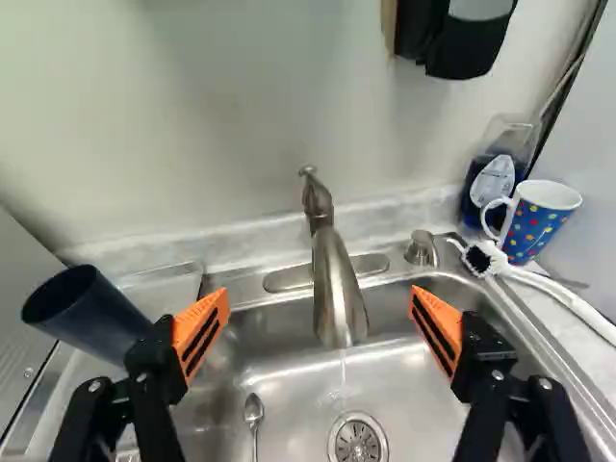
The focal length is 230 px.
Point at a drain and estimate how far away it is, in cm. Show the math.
Location: (358, 440)
Edges: (329, 436), (385, 436)
Size in pixels = 385 − 329 = 56 px
Real size ≈ 10.9 cm
Distance from the camera = focal length × real size ÷ size in pixels = 230 × 10.9 ÷ 56 = 44.8 cm
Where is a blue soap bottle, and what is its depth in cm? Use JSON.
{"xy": [478, 177], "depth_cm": 43.2}
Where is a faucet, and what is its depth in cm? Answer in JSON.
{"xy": [339, 299], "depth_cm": 20.4}
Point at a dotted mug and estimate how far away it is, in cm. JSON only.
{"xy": [541, 224], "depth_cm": 36.7}
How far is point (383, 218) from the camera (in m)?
0.509
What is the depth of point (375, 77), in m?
0.357
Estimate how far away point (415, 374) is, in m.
0.511
